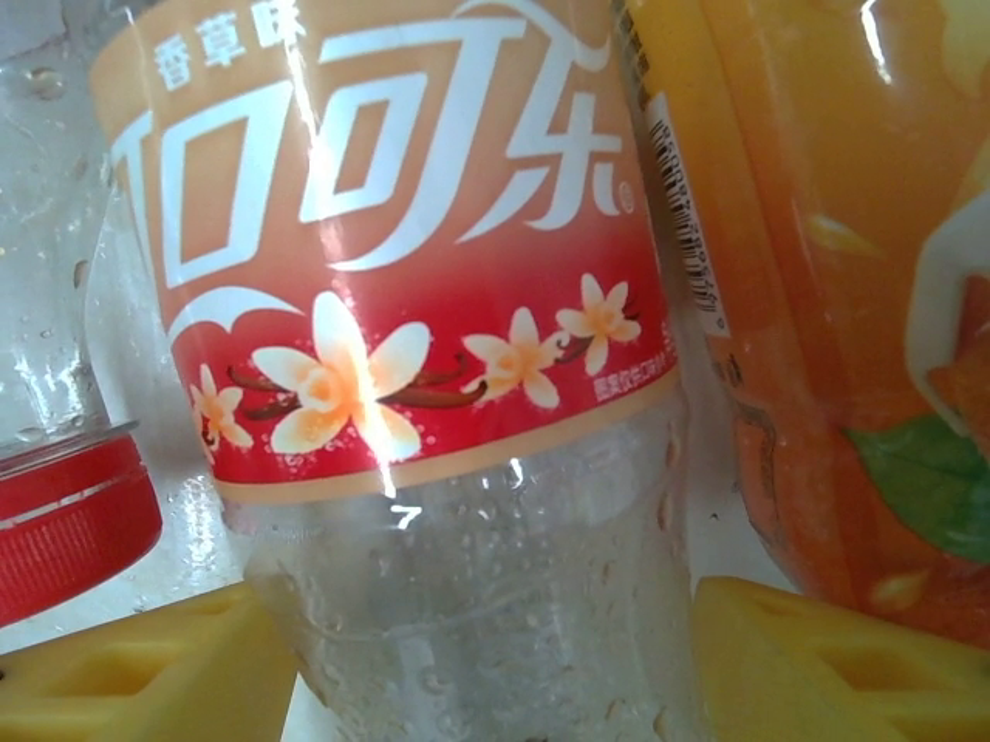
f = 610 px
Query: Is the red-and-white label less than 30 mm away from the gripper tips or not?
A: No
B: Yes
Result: A
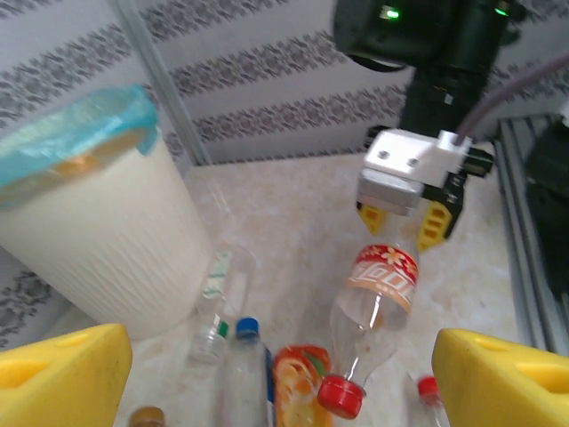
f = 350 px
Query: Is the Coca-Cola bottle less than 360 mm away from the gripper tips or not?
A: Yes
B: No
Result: A
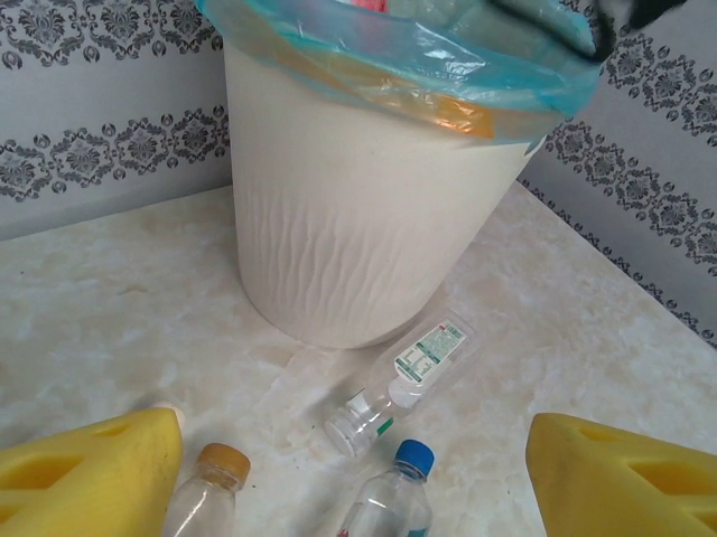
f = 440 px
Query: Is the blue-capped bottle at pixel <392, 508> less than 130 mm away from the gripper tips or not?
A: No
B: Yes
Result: A
